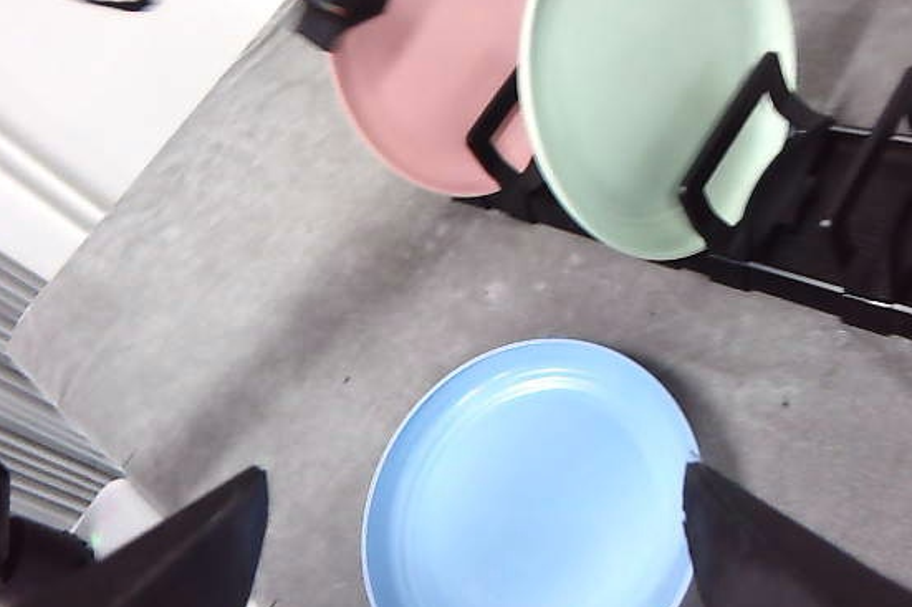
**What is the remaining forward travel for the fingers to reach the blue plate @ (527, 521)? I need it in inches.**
9.4 in

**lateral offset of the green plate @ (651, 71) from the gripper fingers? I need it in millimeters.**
99 mm to the right

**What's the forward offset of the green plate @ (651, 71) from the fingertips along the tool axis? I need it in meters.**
0.336 m

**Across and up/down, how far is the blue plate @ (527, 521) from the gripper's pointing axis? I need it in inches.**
1.1 in to the right and 7.4 in down

